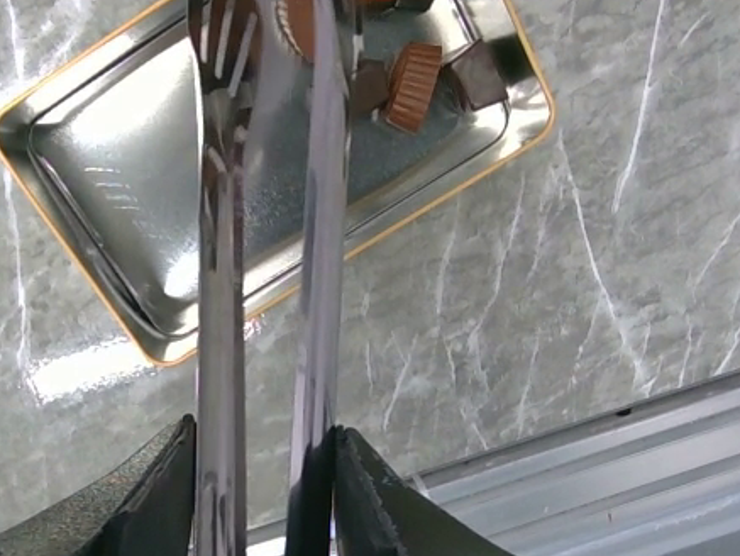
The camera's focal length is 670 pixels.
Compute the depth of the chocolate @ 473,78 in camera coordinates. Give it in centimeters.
27.0

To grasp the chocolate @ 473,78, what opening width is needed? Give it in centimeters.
2.0

